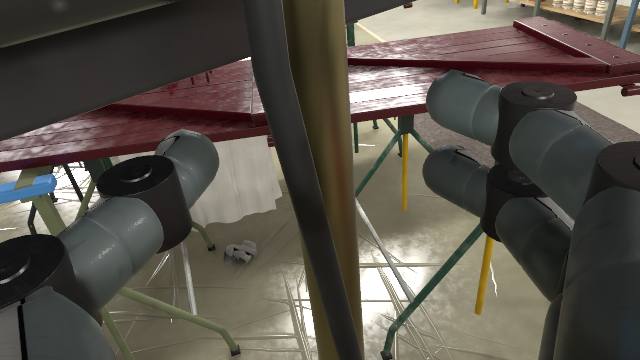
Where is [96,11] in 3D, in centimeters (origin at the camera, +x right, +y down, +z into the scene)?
(-6.7, -5.1, 13.1)

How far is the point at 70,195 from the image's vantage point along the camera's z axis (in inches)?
106.97

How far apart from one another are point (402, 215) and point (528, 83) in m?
2.193

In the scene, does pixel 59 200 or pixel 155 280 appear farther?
pixel 59 200

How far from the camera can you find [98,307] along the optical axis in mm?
89

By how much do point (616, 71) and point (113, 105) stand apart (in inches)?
56.27

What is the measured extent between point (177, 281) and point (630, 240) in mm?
2121

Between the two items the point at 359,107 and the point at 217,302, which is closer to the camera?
the point at 359,107

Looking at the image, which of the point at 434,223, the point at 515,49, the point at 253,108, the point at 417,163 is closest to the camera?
the point at 253,108

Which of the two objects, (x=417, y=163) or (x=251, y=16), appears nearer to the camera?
(x=251, y=16)

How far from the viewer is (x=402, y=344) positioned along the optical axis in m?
1.624

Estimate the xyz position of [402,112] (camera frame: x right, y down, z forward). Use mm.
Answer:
(218, -179, 1145)

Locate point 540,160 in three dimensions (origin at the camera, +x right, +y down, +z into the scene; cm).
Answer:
(4.5, -0.4, 8.7)

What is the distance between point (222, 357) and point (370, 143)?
1.720 m

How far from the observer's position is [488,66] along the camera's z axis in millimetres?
1290

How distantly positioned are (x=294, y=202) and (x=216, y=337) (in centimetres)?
175.8

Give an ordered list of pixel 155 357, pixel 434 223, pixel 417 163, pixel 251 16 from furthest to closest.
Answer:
pixel 417 163, pixel 434 223, pixel 155 357, pixel 251 16

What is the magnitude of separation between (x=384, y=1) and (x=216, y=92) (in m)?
1.169

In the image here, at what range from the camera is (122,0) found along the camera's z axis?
13.2cm

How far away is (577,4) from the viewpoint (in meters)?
4.171

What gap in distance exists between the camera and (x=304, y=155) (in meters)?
0.120

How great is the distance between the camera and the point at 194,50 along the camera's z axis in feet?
0.656

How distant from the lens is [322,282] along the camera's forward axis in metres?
0.147
